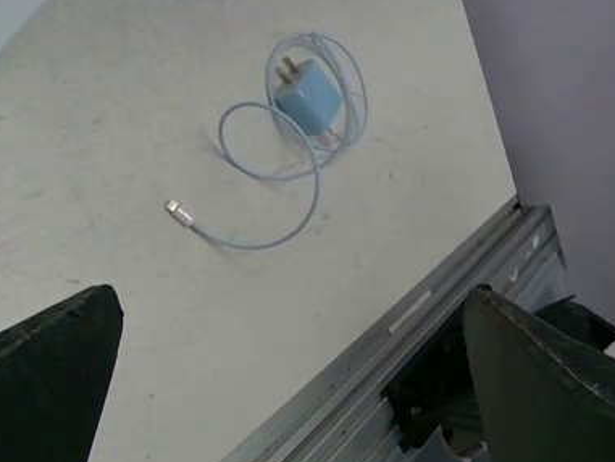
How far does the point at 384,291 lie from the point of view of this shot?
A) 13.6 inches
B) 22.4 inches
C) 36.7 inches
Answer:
B
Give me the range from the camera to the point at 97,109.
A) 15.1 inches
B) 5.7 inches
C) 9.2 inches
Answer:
A
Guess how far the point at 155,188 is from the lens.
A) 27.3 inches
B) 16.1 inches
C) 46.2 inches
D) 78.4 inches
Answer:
B
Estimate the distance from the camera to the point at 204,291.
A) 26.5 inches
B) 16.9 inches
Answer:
B
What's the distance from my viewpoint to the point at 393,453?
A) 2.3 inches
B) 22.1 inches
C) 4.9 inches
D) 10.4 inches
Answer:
B
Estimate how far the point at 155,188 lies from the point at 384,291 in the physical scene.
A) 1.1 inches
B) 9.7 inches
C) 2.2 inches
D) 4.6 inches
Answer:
B
